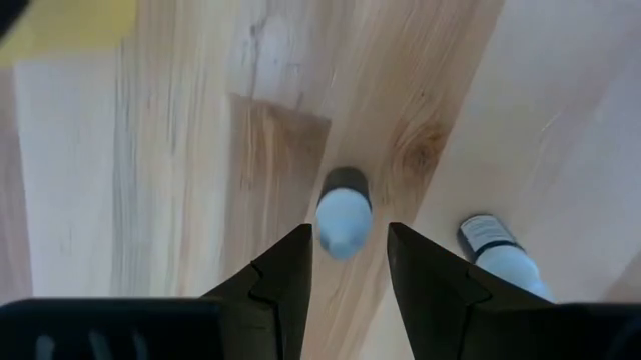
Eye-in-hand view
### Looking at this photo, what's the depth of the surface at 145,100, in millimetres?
130mm

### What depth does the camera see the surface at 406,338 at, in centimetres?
15.8cm

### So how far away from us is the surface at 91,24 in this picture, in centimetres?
12.1cm

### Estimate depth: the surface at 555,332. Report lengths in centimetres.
3.9cm

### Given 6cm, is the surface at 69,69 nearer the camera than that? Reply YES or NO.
NO

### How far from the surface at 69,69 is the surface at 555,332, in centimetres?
17.0cm

